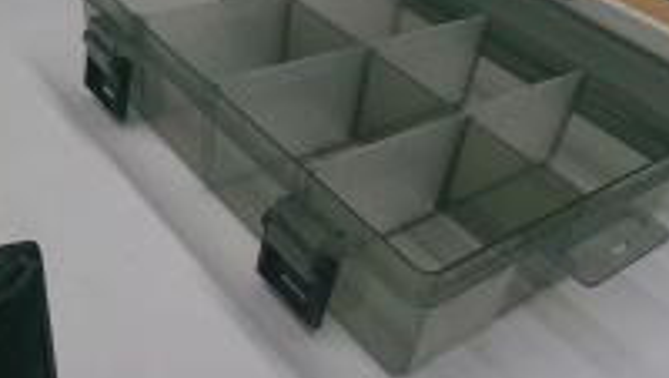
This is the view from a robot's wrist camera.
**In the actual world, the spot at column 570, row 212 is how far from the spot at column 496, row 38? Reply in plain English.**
Measured point to point, the spot at column 570, row 212 and the spot at column 496, row 38 are 11.9 centimetres apart.

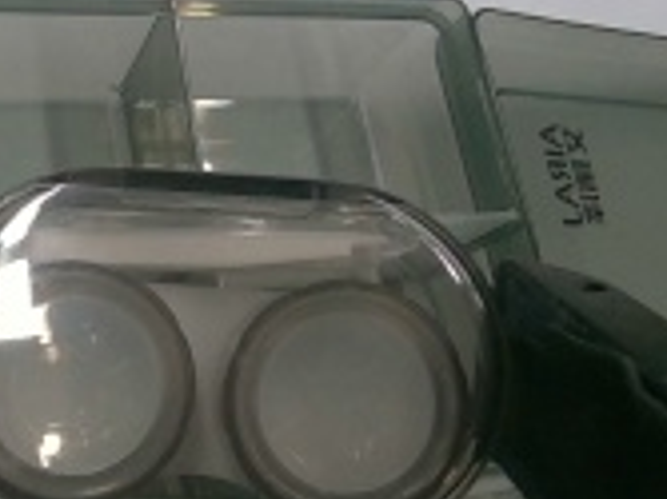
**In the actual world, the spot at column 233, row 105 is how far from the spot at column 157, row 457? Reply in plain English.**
Measured point to point, the spot at column 233, row 105 and the spot at column 157, row 457 are 13.7 centimetres apart.

